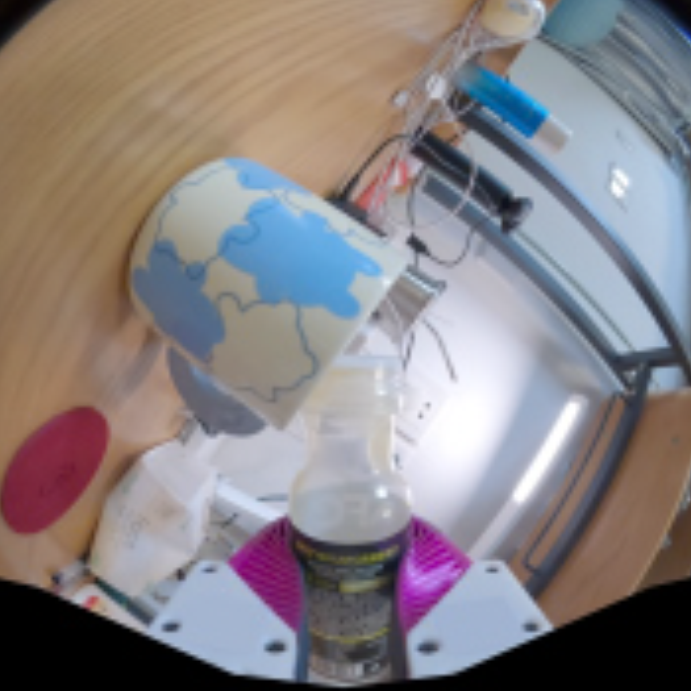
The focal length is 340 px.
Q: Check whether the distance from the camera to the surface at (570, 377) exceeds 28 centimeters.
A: Yes.
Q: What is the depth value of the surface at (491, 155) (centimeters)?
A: 54.2 centimeters.
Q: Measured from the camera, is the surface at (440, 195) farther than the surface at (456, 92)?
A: Yes.
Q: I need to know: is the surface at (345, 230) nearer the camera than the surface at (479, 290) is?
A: Yes.
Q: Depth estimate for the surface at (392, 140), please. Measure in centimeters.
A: 24.7 centimeters.
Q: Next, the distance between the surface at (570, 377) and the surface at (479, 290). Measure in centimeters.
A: 23.4 centimeters.
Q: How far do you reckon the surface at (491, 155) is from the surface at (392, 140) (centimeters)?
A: 42.8 centimeters.
